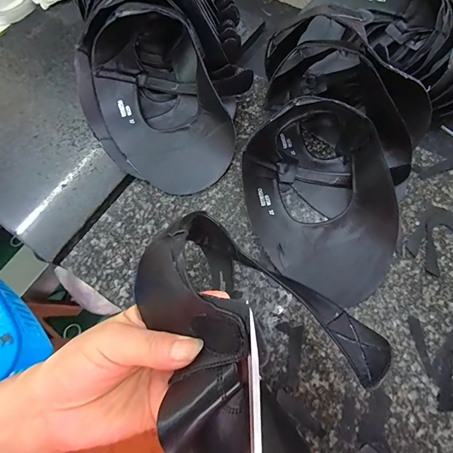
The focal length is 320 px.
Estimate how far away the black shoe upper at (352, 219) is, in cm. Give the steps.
Endpoints: (341, 102), (342, 308)
Physical size ≈ 22.4 cm
Apparent size = √((342 − 341)² + (308 − 102)²) = 206 px
Depth = focal length × physical size / apparent size = 320 × 22.4 / 206 = 34.8 cm
